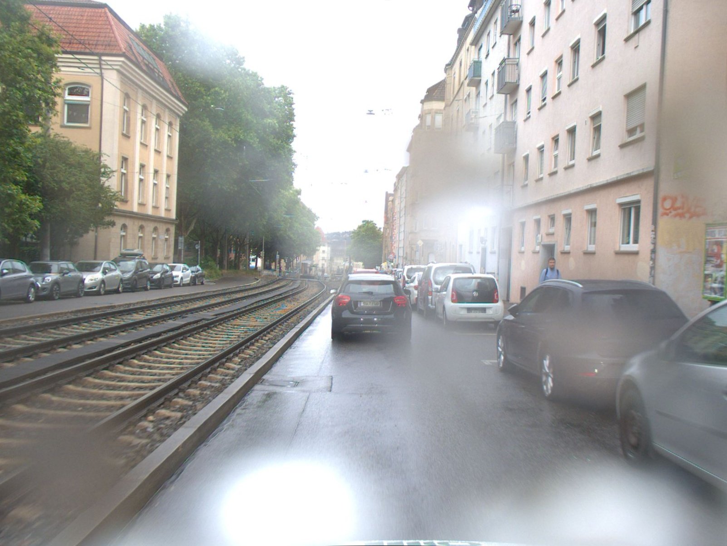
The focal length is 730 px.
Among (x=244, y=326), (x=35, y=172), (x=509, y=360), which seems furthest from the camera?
(x=35, y=172)

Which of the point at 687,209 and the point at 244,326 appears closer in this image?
the point at 687,209

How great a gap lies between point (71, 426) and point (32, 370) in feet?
10.8

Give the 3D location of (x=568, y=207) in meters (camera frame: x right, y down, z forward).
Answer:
(6.97, -2.12, 24.75)

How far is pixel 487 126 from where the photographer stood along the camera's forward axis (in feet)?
138

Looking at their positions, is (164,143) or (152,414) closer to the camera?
(152,414)

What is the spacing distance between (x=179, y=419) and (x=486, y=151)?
120ft

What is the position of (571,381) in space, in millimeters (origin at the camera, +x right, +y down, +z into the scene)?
(2386, 1180, 8368)

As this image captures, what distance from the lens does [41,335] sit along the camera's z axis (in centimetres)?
1523

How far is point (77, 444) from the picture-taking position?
5945mm

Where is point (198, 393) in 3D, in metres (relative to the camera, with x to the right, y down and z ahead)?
(-2.00, 1.40, 9.00)

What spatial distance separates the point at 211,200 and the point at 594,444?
6858cm

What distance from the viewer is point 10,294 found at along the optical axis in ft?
80.5

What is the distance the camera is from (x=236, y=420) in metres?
7.46

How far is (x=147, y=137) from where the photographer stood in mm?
54832

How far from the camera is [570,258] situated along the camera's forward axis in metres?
24.3

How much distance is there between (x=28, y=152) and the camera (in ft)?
102

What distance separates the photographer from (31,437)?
6771 mm

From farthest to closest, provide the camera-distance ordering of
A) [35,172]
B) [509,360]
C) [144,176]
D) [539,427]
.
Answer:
[144,176], [35,172], [509,360], [539,427]

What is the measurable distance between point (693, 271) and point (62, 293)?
22.7 metres

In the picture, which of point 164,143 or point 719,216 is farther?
point 164,143

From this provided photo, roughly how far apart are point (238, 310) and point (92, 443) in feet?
64.5

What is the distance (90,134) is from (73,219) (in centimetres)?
1448
